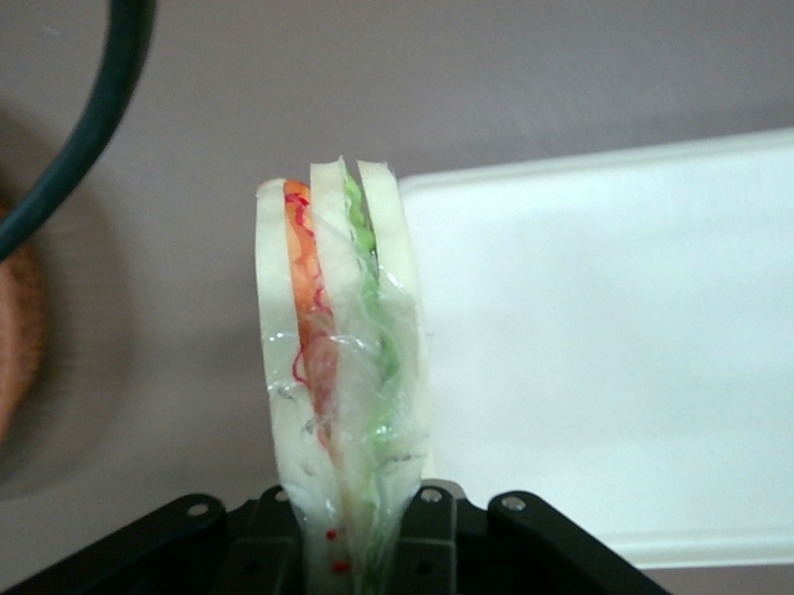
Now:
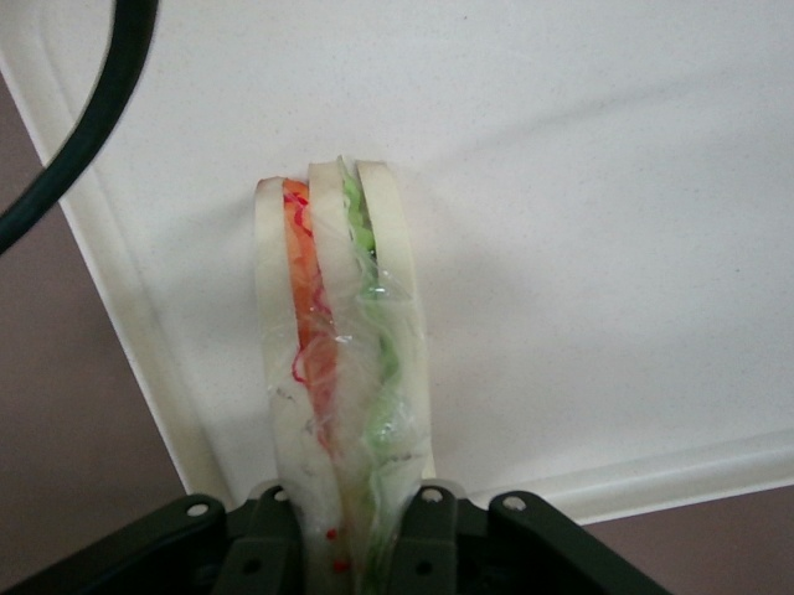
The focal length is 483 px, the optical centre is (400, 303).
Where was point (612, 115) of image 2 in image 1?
[708, 314]
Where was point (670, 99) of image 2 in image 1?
[744, 310]
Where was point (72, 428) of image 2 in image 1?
hidden
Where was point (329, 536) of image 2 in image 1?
moved
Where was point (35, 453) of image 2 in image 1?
hidden
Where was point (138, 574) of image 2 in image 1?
on the gripper
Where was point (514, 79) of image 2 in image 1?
[653, 286]
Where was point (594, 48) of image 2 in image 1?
[702, 276]
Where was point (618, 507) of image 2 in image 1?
[683, 562]
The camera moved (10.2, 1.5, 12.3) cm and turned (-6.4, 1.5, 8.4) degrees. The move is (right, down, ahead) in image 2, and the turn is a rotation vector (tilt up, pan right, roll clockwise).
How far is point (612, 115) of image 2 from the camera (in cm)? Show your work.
In image 1: (708, 314)
Lens distortion: small
With the camera's turn undone = (708, 314) rotated by (6.4, -1.5, -8.4) degrees = (688, 216)
Parallax in y = 216 - 115 = 101 px
Pixels from centre = 216 - 303 = -87 px
Depth = (focal length * move down - pixels from centre * move ahead) / parallax = (483 * 1.5 - (-87) * 12.3) / 101 = (724.5 - (-1070.1)) / 101 = 1794.6 / 101 = 17.8 cm
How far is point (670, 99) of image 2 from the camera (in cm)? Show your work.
In image 1: (744, 310)
Lens distortion: small
With the camera's turn undone = (744, 310) rotated by (6.4, -1.5, -8.4) degrees = (722, 207)
Parallax in y = 207 - 99 = 108 px
Pixels from centre = 207 - 303 = -96 px
Depth = (focal length * move down - pixels from centre * move ahead) / parallax = (483 * 1.5 - (-96) * 12.3) / 108 = (724.5 - (-1180.8)) / 108 = 1905.3 / 108 = 17.6 cm
